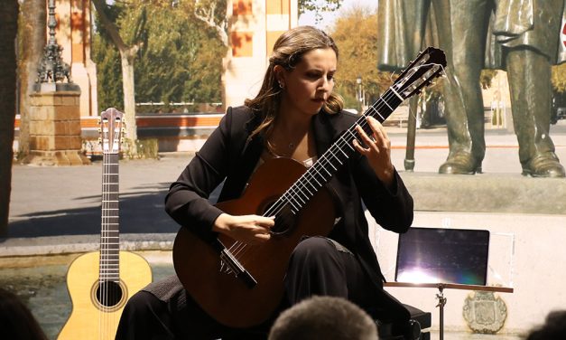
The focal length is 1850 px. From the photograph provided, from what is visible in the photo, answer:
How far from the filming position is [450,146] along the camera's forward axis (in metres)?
12.5

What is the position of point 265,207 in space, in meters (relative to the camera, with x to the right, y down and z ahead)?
(-0.05, 0.12, 5.68)

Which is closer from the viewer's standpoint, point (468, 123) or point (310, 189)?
point (310, 189)

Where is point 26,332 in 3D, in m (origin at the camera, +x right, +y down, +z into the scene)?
(-0.44, 0.28, 3.21)

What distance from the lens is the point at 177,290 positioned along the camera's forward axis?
5.84m

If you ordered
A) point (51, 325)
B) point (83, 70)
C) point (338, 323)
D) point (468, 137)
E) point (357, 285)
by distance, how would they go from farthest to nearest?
point (83, 70) → point (468, 137) → point (51, 325) → point (357, 285) → point (338, 323)

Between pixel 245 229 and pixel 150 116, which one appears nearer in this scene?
pixel 245 229

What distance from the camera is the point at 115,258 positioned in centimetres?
814

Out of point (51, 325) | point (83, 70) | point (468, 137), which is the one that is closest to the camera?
point (51, 325)

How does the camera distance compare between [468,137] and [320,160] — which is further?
[468,137]

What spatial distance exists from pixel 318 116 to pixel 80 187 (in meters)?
9.26

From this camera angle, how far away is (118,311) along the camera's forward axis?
8186mm

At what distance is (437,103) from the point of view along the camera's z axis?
12464mm

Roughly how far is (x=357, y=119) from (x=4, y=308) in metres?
2.55

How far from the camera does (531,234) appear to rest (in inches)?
459

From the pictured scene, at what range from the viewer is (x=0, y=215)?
14702mm

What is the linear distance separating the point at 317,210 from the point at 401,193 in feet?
0.86

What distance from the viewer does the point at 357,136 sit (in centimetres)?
555

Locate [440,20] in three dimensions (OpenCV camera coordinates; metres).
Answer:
(1.04, -0.99, 12.20)

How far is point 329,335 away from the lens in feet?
10.9

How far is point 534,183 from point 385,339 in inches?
264

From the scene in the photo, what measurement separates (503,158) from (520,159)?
4.5 inches

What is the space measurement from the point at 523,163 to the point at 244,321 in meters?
6.95
